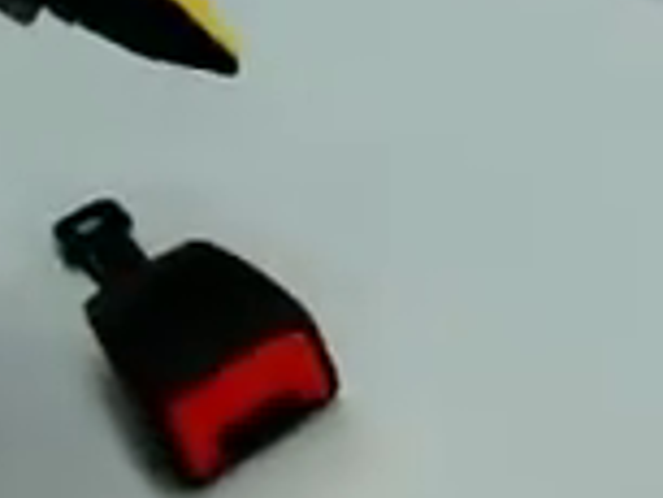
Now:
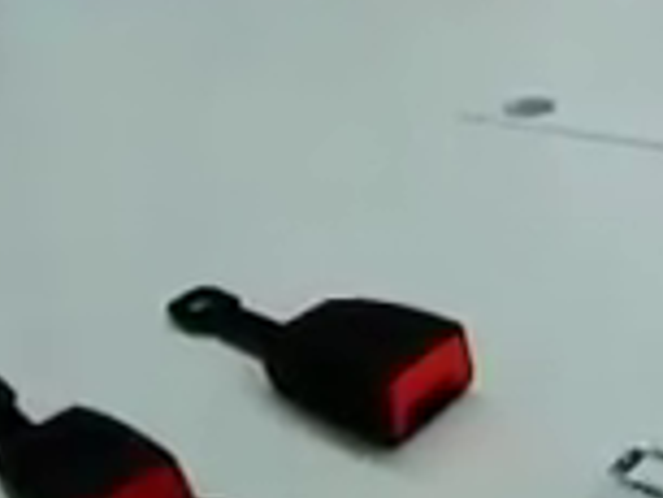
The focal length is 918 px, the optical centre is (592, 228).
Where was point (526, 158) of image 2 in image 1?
[586, 30]
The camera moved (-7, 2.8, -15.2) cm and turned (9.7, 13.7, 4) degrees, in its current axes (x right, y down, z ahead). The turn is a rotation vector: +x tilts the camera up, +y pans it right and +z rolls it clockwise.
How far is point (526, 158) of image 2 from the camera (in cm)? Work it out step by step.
Match in image 1: (586, 30)
Lens distortion: small
With the camera's turn undone = (586, 30) rotated by (-9.7, -13.7, -4) degrees = (355, 194)
Disparity in x = 355 - 526 = -171 px
Pixels from centre = 355 - 592 = -237 px
Depth = (focal length × move right - pixels from centre × move ahead) / disparity = (918 × (-7) - (-237) × (-15.2)) / (-171) = (-6426 - 3602.4) / (-171) = -10028.4 / (-171) = 58.6 cm
